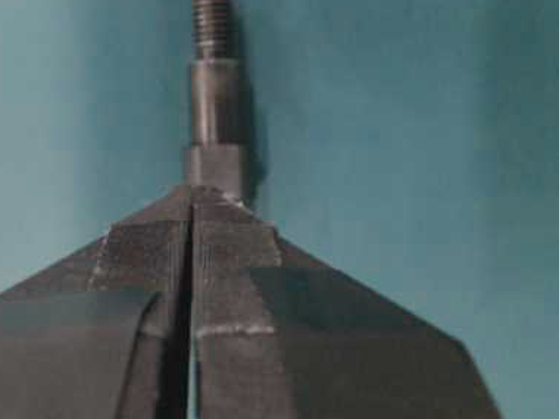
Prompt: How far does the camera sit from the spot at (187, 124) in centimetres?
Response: 24.7 centimetres

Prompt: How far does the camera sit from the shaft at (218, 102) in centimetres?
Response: 23.7 centimetres

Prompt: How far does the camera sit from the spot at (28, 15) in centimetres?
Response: 24.0 centimetres

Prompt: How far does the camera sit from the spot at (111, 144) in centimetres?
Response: 24.6 centimetres

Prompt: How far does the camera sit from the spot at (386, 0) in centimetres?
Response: 24.8 centimetres

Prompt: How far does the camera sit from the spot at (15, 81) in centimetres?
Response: 24.2 centimetres

